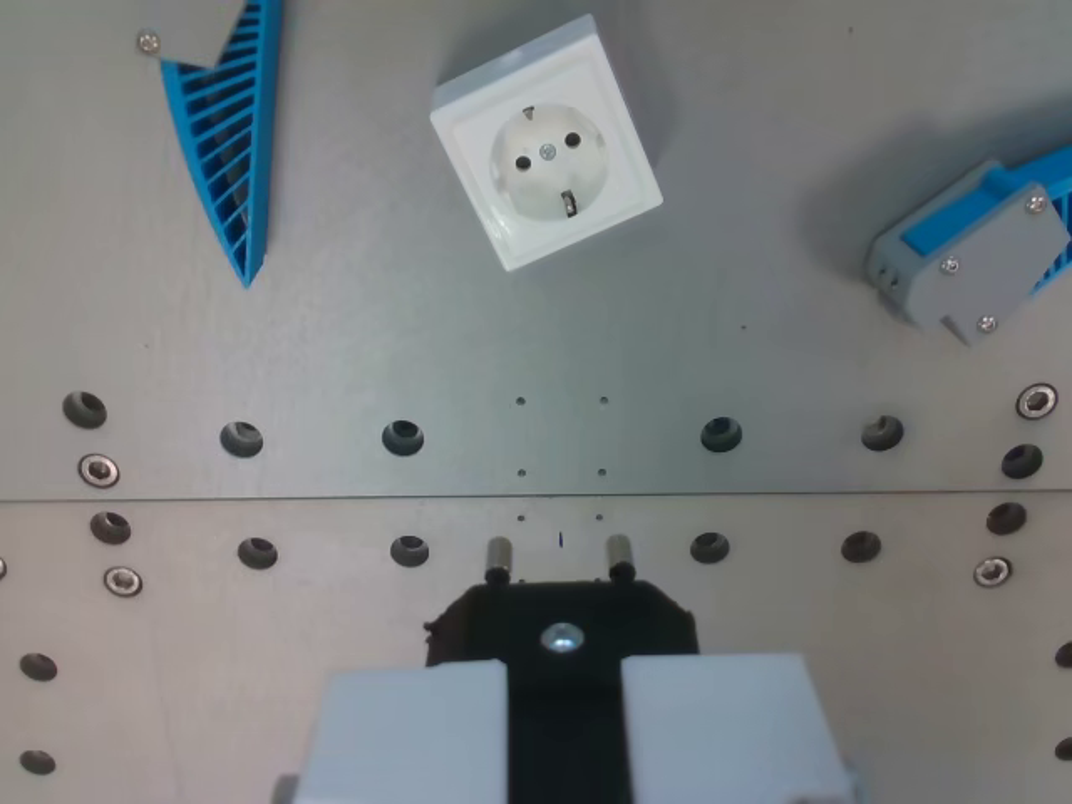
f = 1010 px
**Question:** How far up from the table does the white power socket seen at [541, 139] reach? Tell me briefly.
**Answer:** In this pose, the height of the white power socket seen at [541, 139] is 5cm.

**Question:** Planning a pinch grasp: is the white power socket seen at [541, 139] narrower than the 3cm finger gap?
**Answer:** no

